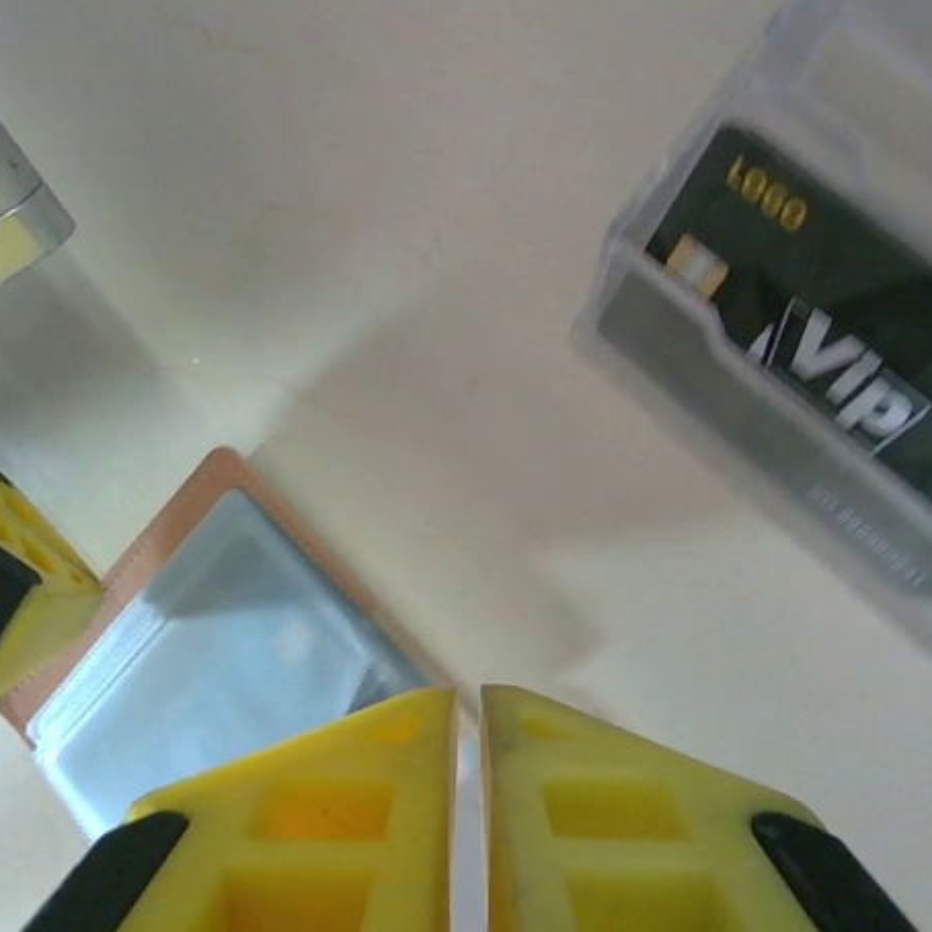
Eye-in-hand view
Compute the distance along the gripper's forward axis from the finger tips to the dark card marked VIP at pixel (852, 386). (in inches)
About 2.4 inches along the axis.
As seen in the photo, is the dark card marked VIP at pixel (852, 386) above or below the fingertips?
The dark card marked VIP at pixel (852, 386) appears above the fingertips in the photo.
